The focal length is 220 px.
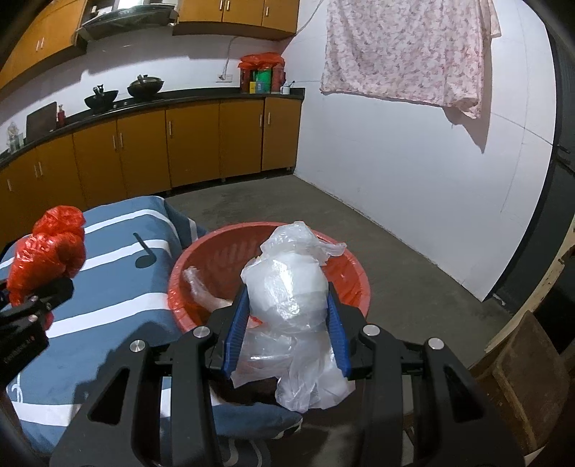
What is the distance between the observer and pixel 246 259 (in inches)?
16.44

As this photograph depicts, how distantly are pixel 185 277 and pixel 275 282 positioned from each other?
8.61 inches

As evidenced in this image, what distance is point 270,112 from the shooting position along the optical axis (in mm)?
1668

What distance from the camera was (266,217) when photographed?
1438 mm

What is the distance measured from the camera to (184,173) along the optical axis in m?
1.559

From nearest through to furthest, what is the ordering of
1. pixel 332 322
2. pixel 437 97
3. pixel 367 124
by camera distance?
1. pixel 332 322
2. pixel 437 97
3. pixel 367 124

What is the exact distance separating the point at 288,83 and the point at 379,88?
1.071 meters

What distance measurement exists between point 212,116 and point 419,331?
1852 mm

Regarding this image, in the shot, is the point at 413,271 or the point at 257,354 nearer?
the point at 257,354

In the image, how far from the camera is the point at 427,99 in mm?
867

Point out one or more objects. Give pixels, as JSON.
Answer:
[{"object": "floral cloth", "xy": [401, 50]}]

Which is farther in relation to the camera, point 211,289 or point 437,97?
point 437,97

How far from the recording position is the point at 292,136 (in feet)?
6.239

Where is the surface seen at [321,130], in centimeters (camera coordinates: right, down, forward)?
(28.1, -85.2, 167.6)

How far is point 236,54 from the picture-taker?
1.657 m

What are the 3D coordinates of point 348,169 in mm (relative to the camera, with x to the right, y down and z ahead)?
(454, -484, 1572)

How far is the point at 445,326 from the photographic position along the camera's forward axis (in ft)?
2.490

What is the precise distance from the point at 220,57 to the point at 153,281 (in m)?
2.298
